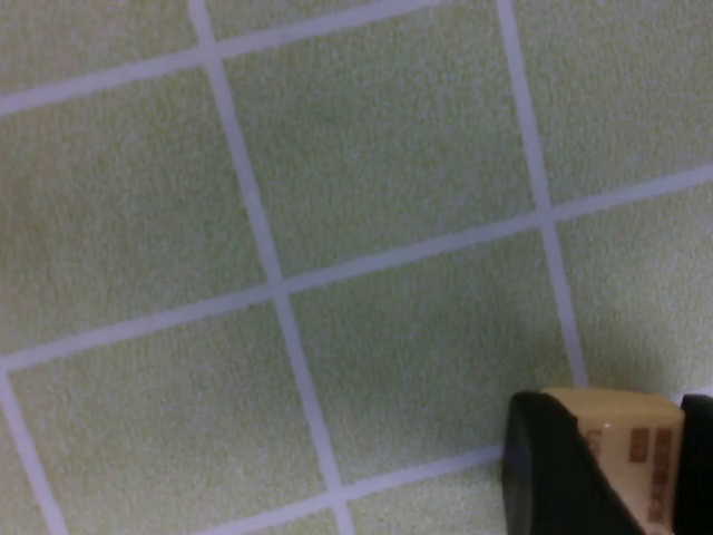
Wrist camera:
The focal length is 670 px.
**Question:** depth from camera for the point at [39, 105]
**Answer:** 11.6 cm

**Question:** what is distance between the point at [583, 28] and the point at [294, 213]
**Answer:** 6.1 cm

**Question:** camera to the point at [86, 212] distance pls
**Answer:** 11.8 cm

**Question:** How distant is the point at [39, 105] from the point at [285, 298]?
**Answer:** 5.3 cm

**Question:** What distance is there between the point at [94, 509] and the point at [86, 212]?
**Answer:** 5.5 cm

